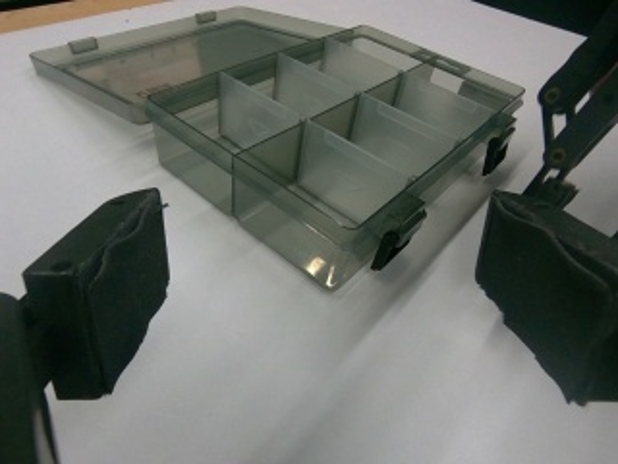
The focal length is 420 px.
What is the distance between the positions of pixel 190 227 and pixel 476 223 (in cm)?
15.8

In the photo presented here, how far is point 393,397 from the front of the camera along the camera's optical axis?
159 millimetres

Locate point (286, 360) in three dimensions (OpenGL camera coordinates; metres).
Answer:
(-0.009, -0.050, -0.163)

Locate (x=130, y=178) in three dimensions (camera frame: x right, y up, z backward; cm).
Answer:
(-9.7, 2.9, -22.5)

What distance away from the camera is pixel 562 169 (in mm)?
160

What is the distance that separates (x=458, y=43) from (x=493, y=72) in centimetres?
6.9

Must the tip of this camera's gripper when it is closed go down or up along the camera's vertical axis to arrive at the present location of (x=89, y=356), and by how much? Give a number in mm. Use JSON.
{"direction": "down", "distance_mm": 20}

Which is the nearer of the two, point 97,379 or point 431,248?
point 97,379

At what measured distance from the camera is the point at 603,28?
148mm

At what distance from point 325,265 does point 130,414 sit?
93 mm

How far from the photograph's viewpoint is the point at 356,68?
0.947 feet

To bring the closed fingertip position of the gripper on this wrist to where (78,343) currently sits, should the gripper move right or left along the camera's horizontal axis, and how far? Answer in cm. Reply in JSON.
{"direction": "left", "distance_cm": 4.6}

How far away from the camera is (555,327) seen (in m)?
0.072

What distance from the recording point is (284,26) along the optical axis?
413 mm

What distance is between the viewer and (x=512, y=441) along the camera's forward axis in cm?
15.3

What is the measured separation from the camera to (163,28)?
0.363 m

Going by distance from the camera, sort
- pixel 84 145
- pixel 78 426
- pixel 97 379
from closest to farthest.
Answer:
pixel 97 379
pixel 78 426
pixel 84 145

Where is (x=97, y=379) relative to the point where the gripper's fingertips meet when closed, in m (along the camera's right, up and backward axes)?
(-0.044, -0.025, 0.037)

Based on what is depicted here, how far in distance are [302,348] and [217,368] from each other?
0.111ft

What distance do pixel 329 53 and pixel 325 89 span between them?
56mm

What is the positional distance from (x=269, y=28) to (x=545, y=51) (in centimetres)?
32.0

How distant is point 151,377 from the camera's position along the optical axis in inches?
5.87

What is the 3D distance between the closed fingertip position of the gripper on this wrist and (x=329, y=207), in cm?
11.7

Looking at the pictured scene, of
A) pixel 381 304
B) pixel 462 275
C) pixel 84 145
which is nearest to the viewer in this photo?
pixel 381 304

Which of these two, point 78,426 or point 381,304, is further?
point 381,304

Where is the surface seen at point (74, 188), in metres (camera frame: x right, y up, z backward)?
(-0.122, 0.023, -0.213)

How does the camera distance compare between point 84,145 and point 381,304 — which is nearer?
point 381,304
